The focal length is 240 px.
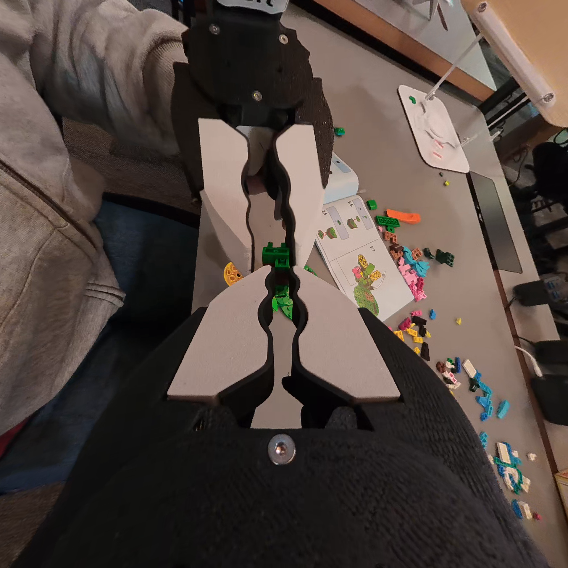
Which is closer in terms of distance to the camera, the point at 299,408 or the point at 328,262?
the point at 299,408

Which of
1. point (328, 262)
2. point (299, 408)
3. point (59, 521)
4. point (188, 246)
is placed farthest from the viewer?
point (188, 246)

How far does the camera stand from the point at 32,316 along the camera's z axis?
0.588 ft

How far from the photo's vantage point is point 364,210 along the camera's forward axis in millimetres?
394

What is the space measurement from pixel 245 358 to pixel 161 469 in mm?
33

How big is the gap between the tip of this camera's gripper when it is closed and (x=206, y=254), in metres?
0.16

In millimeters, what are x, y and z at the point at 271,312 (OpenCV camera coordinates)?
(-6, 13, 105)

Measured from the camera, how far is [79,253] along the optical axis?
224mm

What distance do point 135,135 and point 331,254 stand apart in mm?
271

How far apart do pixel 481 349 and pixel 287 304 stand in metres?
0.37

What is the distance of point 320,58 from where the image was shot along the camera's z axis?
0.47 metres

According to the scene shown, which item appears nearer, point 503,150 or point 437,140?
point 437,140

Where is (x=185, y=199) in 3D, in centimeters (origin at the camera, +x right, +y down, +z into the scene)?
(-43.4, -37.2, 104.9)

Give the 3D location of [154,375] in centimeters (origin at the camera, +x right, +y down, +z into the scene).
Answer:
(-3.7, 2.6, 6.9)

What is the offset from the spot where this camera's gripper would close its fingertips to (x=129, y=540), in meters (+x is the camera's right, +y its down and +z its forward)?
(-0.025, 0.050, -0.106)

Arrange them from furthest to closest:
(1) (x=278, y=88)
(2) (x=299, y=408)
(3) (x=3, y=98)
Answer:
(2) (x=299, y=408) → (3) (x=3, y=98) → (1) (x=278, y=88)

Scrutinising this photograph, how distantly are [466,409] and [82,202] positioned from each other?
56.6 cm

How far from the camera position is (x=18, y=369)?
180 millimetres

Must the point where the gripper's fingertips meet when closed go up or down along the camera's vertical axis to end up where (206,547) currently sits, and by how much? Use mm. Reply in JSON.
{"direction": "down", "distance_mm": 50}

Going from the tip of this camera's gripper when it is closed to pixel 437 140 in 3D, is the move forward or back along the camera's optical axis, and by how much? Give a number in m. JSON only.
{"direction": "forward", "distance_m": 0.406}

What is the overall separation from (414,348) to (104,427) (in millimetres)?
389

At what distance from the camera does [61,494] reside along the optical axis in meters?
0.05

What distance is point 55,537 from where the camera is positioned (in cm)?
4.2

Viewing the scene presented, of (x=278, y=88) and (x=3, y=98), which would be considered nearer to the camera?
(x=278, y=88)

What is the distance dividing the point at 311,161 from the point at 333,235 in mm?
216

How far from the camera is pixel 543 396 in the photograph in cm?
42.0

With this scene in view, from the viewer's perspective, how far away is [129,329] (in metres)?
0.37
